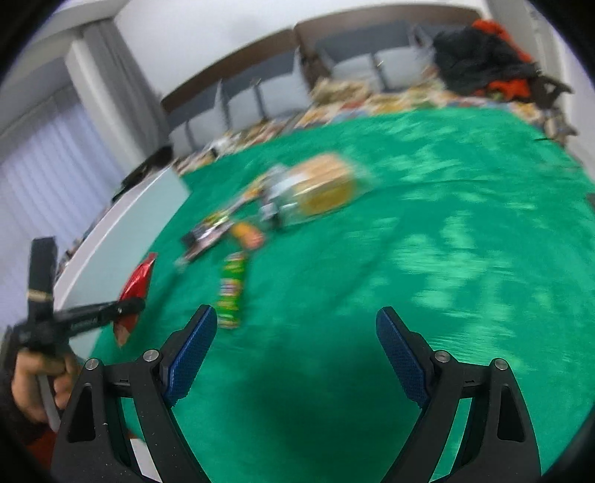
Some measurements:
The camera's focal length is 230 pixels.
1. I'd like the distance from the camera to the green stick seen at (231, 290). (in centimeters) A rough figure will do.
About 24 cm from the camera.
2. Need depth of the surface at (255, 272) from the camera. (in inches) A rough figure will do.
Roughly 11 in.
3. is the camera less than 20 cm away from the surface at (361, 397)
yes
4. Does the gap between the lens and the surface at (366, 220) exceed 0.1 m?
yes
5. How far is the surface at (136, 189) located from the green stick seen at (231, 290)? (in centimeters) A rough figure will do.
I'd say 62 cm.
